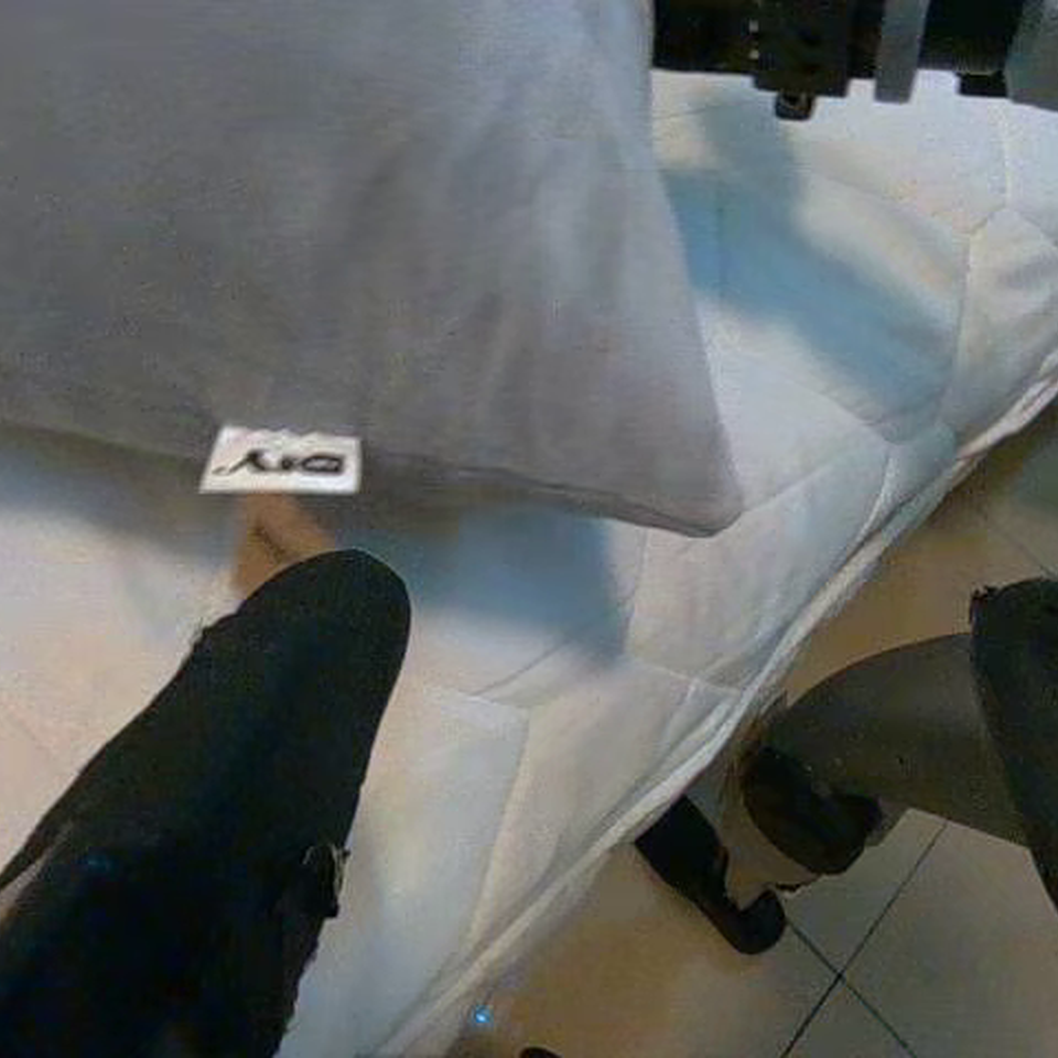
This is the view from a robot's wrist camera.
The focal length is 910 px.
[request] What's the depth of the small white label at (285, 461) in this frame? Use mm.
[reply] Maybe 160 millimetres.
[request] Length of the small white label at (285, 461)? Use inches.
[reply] Probably 1.0 inches.
